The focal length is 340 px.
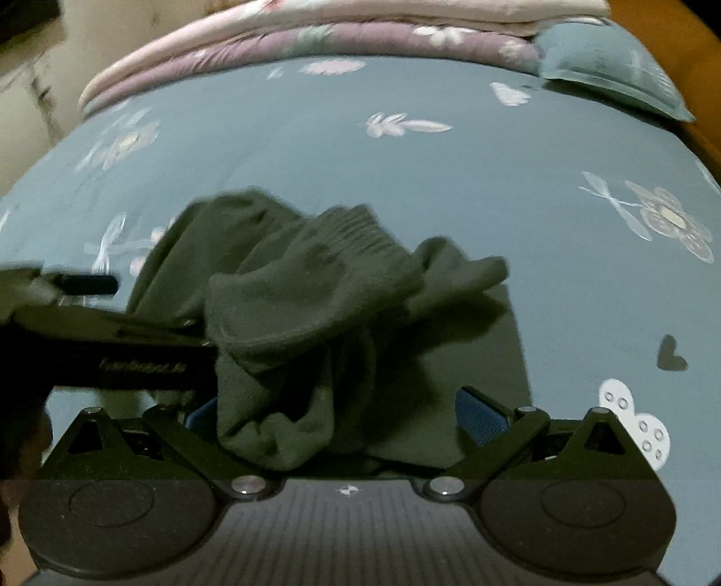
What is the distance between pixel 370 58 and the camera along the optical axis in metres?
0.64

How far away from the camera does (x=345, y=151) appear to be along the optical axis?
1.182 feet

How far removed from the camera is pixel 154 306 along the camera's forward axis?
0.18 meters

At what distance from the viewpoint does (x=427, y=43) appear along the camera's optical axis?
605mm

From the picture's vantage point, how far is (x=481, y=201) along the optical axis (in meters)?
0.29

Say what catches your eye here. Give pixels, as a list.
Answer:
- blue-grey pillow [613, 67]

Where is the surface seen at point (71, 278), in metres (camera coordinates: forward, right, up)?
(0.163, -0.181, 0.021)

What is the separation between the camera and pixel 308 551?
0.04 metres

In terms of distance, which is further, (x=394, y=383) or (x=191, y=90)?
(x=191, y=90)

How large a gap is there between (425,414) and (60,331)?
167 millimetres

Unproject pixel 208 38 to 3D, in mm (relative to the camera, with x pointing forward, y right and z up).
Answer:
(686, -417, 804)

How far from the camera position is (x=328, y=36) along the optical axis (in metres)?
0.64

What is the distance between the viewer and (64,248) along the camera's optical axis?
325 mm

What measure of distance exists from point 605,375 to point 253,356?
0.23 m

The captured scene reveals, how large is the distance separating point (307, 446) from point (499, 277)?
0.13m

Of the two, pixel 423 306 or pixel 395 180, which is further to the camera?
pixel 395 180

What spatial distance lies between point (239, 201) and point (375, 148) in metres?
0.21

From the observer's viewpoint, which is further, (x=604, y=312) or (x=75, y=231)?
(x=75, y=231)
